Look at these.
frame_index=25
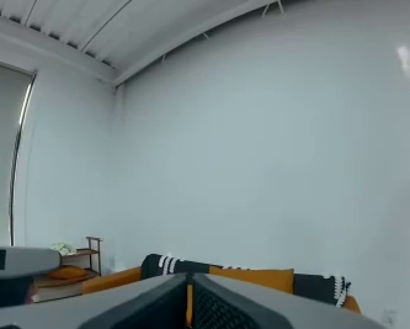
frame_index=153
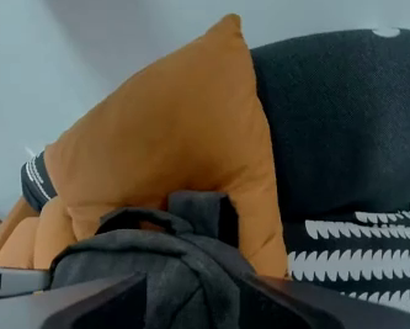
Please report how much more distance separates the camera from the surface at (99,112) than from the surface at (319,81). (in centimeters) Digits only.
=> 4
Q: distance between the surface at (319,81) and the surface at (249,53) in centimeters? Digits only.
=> 10
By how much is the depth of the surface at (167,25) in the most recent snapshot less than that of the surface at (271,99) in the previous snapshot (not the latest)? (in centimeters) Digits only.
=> 103
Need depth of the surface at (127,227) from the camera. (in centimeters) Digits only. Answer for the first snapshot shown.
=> 179
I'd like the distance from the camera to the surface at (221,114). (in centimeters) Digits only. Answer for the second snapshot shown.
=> 19
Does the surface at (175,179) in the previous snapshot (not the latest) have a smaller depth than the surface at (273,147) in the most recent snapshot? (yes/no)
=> No
